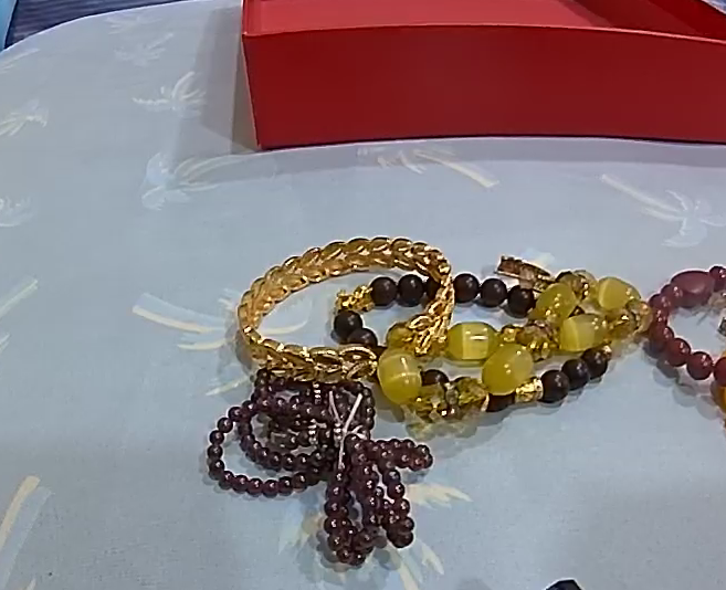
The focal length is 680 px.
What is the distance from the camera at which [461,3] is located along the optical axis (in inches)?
17.14

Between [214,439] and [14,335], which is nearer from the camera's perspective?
[214,439]

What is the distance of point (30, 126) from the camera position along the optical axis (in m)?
0.30

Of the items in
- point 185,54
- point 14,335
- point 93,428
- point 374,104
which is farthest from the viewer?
point 185,54

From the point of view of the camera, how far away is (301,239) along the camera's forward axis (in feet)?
0.72

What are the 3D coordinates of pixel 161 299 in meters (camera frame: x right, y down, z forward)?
(-0.060, 0.001, 0.198)

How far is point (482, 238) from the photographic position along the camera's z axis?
222 mm

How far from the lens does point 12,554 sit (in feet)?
0.43

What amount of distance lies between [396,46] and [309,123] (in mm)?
46

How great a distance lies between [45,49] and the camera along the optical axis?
16.13 inches

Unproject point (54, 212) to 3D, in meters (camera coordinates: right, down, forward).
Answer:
(-0.115, -0.034, 0.239)

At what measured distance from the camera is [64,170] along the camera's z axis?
26.5cm

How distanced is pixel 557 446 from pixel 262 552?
74mm

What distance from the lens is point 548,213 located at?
23.4cm

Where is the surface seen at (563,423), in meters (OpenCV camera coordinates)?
(0.051, 0.031, 0.163)

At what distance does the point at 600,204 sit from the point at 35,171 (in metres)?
0.23

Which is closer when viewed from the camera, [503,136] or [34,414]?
[34,414]

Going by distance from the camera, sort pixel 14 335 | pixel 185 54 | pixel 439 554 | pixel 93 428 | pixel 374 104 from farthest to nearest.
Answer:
pixel 185 54
pixel 374 104
pixel 14 335
pixel 93 428
pixel 439 554

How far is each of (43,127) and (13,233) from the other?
3.84 inches

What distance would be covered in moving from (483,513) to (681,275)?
11.2 cm

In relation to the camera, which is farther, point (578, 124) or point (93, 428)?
point (578, 124)

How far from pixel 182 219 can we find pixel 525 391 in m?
0.13

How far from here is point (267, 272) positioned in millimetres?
195
